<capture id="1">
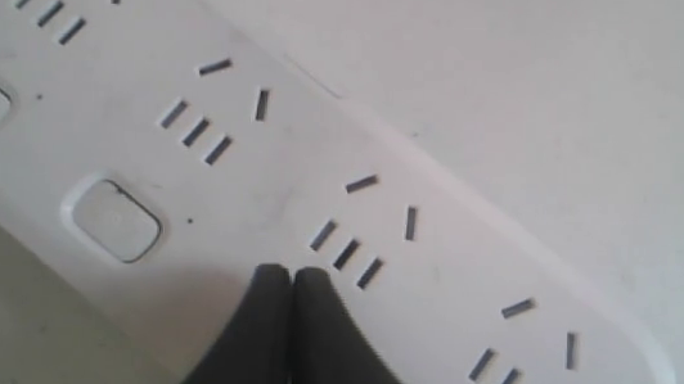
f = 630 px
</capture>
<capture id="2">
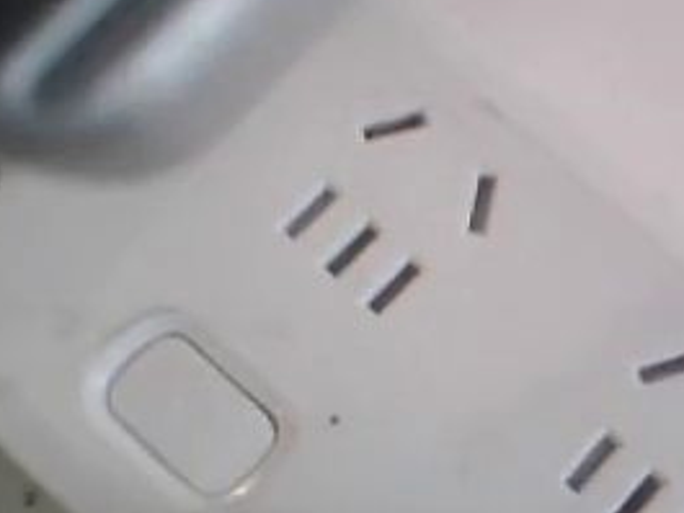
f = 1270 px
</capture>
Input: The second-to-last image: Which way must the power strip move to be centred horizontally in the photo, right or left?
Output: right
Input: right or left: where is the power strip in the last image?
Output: right
